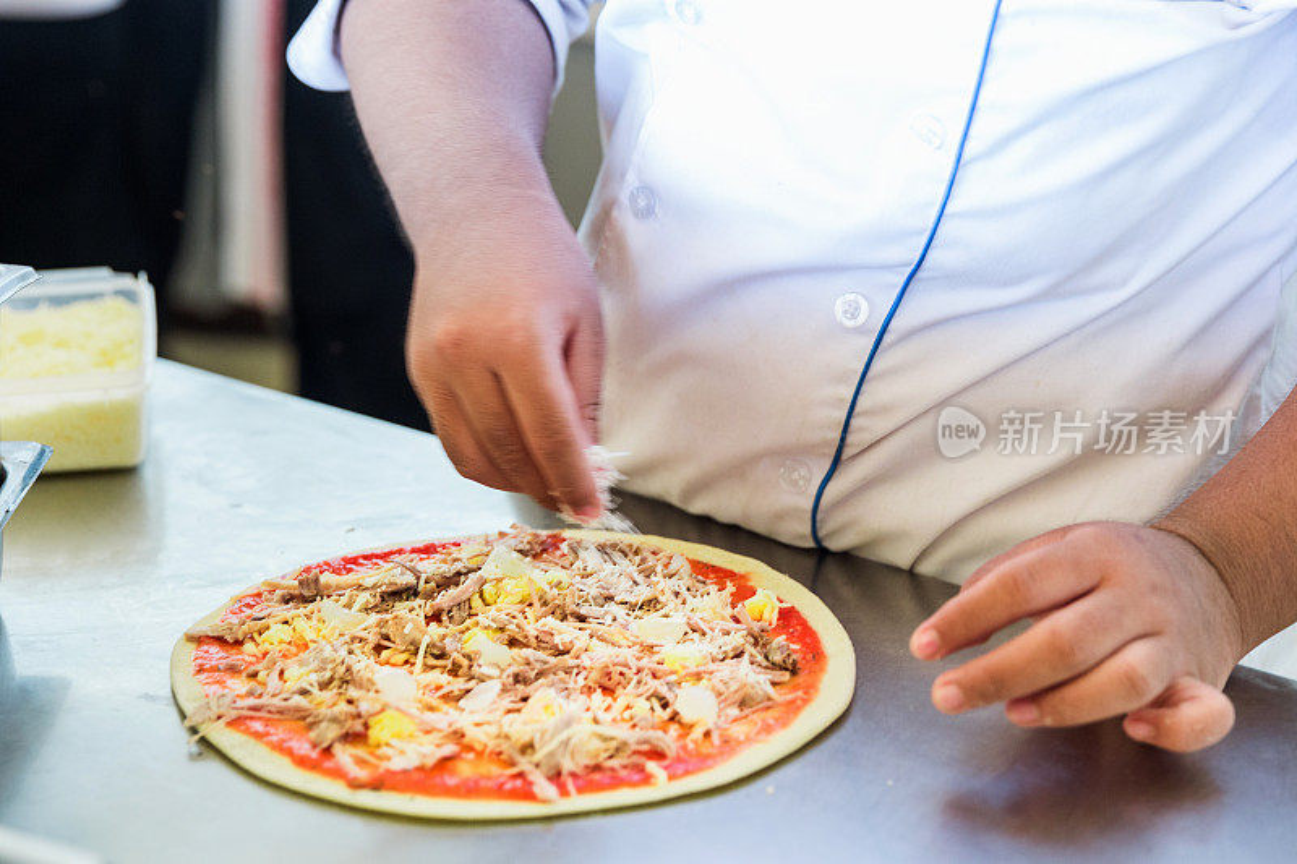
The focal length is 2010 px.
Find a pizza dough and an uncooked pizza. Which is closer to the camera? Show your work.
Pizza dough: pixel (579, 803), depth ≈ 91.1 cm
Uncooked pizza: pixel (513, 673), depth ≈ 100.4 cm
Compare the depths: 91.1 < 100.4
Closer: pizza dough
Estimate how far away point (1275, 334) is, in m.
1.106
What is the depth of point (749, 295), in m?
1.167
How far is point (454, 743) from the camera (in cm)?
95.6
